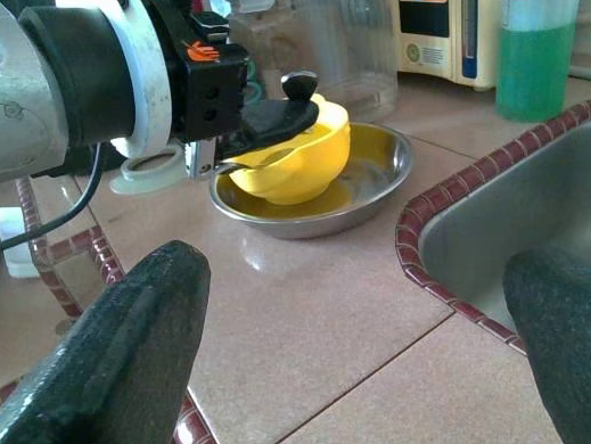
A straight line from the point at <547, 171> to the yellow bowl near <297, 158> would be 0.24 meters long.
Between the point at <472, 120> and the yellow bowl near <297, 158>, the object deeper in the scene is the point at <472, 120>.
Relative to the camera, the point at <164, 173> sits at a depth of 0.46 meters.
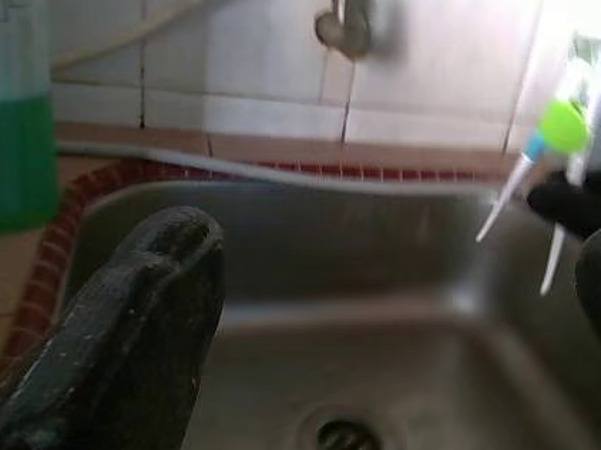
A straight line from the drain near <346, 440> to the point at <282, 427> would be 0.05 meters long.
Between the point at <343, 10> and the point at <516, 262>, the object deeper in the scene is the point at <516, 262>.
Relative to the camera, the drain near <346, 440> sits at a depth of 0.45 meters.
